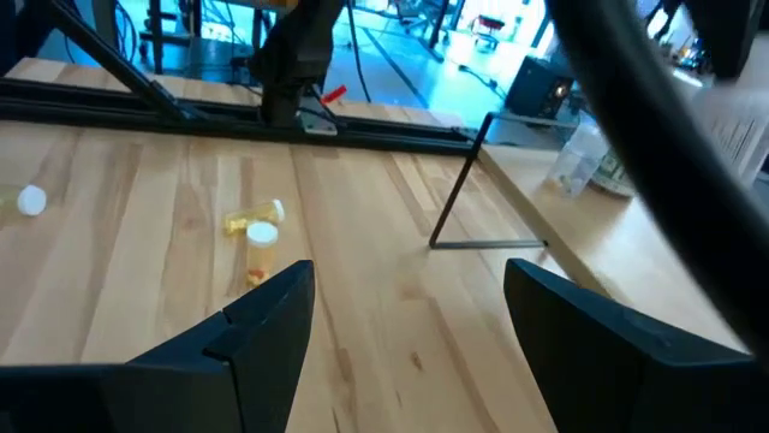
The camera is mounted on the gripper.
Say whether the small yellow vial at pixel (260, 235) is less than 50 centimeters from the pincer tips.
yep
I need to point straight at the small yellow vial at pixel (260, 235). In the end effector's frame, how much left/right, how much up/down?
left by 11.9 centimeters and down by 8.4 centimeters
